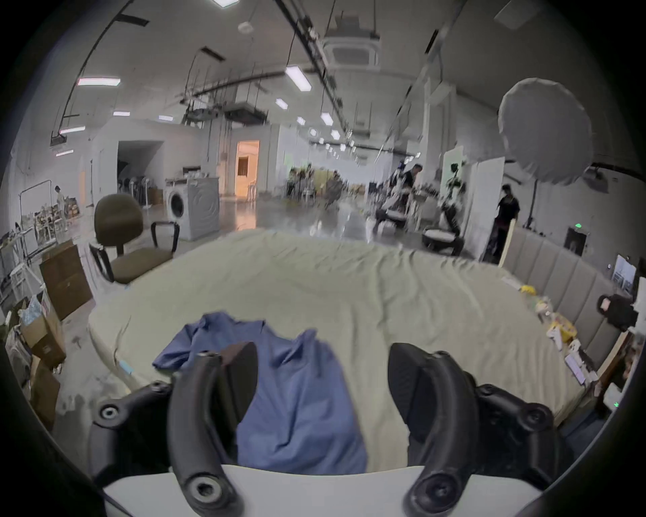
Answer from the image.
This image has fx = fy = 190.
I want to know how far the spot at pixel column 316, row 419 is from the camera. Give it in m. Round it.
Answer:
0.24 metres
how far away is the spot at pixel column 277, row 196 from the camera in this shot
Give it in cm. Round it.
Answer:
682 centimetres
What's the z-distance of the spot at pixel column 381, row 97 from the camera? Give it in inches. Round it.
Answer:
219 inches
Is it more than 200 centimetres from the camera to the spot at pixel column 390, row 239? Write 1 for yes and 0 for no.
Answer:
1
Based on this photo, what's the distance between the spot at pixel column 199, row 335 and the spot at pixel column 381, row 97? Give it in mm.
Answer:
8807 millimetres
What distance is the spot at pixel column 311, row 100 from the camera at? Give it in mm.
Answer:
5777 millimetres
